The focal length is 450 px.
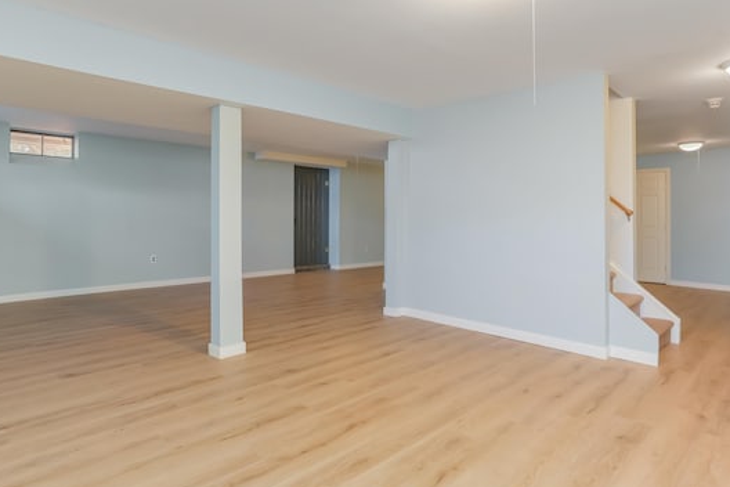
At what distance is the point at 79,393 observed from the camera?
291cm

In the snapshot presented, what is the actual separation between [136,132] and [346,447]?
5826 millimetres

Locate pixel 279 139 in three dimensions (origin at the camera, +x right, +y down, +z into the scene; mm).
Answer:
(-1044, -1270, 5335)

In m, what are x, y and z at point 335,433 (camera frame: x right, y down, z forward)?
(-0.17, 1.04, 2.50)

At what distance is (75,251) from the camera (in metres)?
6.37

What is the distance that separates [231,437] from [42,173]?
5.69 m

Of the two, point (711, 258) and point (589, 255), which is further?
point (711, 258)

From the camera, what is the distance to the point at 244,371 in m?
3.41

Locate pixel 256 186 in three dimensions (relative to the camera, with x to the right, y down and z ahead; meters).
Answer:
(-2.16, -1.13, 8.66)

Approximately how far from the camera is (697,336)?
4807 mm

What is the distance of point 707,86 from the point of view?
4.29 m

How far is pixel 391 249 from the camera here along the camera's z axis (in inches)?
214

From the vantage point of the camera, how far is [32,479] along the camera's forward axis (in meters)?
1.95

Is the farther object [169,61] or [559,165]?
[559,165]

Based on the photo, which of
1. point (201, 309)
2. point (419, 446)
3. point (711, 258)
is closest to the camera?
point (419, 446)

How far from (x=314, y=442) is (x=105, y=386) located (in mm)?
1672

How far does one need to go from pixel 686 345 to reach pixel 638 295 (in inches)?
23.0

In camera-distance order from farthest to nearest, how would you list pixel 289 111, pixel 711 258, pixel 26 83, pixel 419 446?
pixel 711 258 → pixel 289 111 → pixel 26 83 → pixel 419 446

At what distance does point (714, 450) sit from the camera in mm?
2457

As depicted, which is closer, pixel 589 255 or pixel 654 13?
pixel 654 13

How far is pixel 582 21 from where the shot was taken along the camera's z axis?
2.84 m

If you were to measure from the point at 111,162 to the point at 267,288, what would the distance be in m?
3.16

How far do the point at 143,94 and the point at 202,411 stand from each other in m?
2.29
